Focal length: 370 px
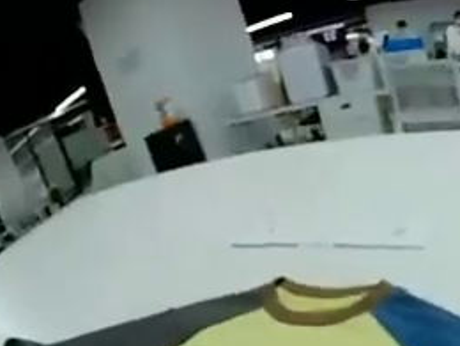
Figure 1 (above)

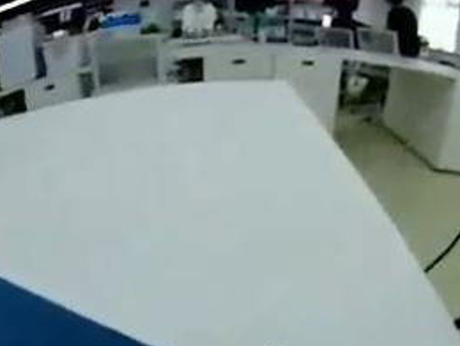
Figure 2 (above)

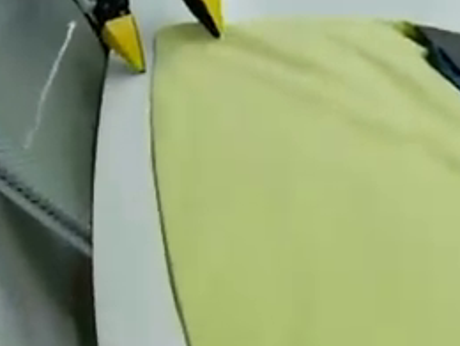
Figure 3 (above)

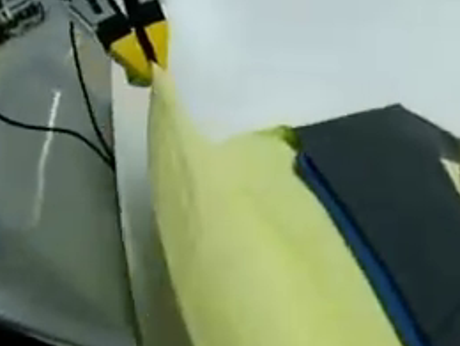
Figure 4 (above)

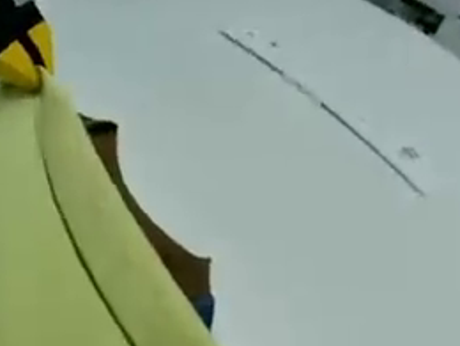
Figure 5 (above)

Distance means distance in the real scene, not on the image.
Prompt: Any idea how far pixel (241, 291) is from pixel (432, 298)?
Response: 0.11m

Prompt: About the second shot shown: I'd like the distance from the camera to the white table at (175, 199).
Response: 0.35m

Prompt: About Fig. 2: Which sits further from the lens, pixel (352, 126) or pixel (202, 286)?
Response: pixel (352, 126)

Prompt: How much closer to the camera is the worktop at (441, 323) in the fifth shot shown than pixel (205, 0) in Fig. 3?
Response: 0.12m

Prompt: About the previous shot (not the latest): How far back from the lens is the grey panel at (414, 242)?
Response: 0.28m

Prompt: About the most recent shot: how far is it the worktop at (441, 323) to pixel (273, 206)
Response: 0.11m

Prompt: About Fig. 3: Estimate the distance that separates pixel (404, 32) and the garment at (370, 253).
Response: 0.27m

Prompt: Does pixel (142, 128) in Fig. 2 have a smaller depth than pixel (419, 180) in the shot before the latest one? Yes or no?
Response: no

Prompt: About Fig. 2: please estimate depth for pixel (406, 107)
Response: 2.93m

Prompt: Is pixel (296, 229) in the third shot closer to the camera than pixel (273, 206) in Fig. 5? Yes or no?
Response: yes

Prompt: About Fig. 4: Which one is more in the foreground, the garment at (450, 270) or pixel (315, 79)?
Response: the garment at (450, 270)

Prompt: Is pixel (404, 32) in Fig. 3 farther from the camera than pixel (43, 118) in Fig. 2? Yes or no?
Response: no

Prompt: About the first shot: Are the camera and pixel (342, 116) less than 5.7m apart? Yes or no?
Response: yes

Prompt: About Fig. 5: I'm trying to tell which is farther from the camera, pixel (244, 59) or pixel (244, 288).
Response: pixel (244, 59)

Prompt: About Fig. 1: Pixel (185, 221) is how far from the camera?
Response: 0.77m

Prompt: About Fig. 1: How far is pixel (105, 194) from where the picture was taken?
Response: 1.60m

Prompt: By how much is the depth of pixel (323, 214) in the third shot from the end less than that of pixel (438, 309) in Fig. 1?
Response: 0.10m

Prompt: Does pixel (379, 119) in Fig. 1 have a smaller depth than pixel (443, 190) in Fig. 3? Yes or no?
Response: no

